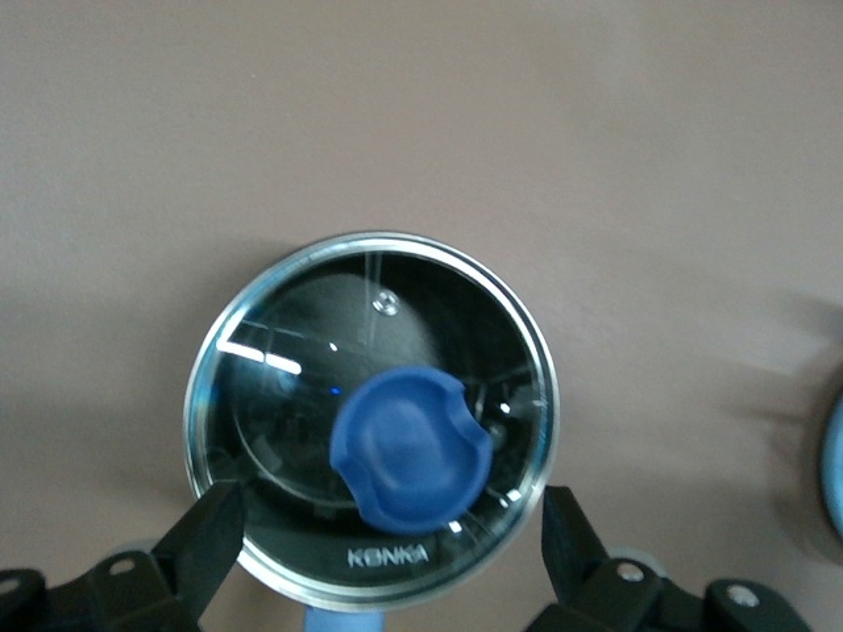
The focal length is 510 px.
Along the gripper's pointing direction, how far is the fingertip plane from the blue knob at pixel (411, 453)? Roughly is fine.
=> Approximately 3 centimeters.
